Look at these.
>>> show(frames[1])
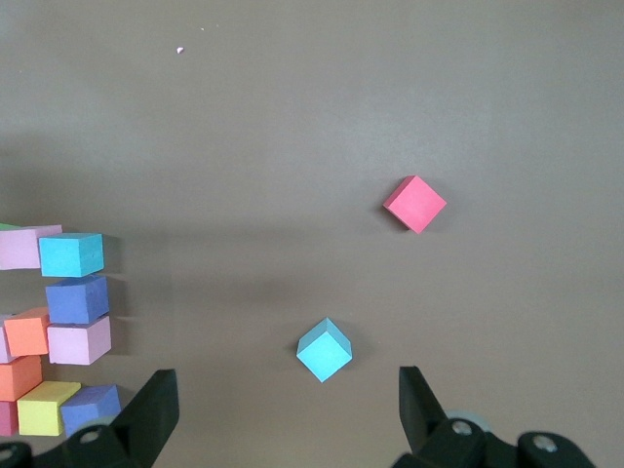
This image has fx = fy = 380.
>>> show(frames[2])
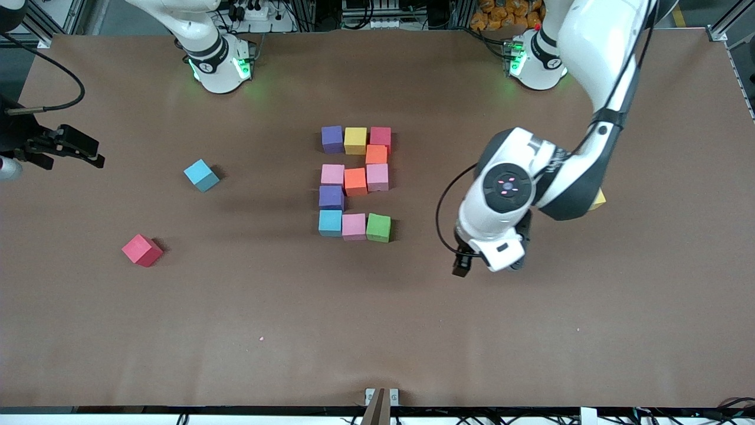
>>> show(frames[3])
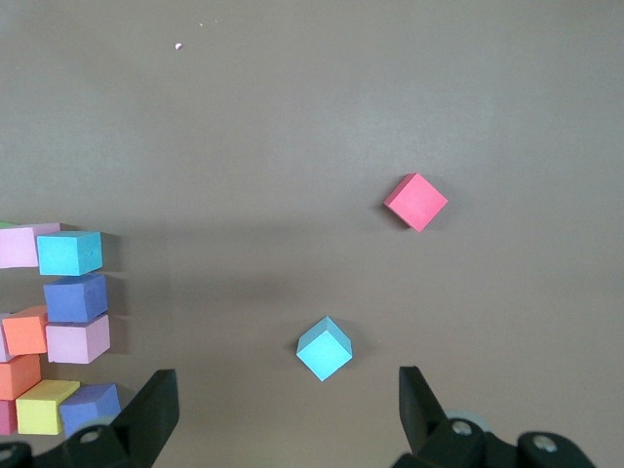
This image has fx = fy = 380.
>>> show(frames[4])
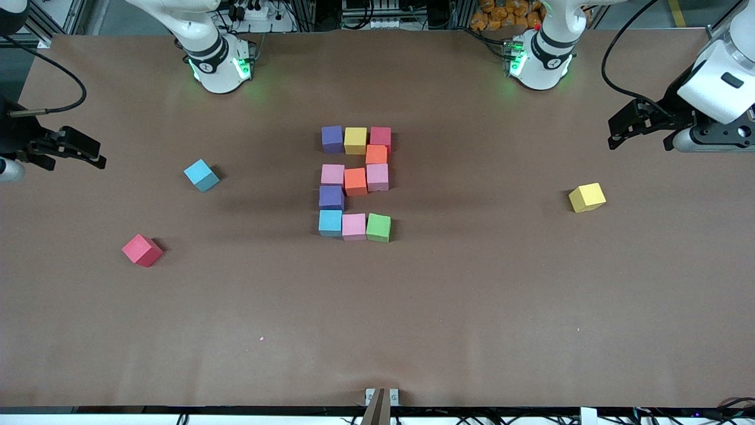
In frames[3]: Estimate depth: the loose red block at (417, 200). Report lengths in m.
0.520

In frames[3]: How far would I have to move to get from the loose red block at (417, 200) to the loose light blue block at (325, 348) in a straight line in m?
0.254

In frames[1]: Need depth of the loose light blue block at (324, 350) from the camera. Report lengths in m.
0.563

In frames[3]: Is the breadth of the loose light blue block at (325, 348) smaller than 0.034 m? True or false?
False.

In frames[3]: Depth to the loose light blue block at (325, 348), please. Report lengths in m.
0.560

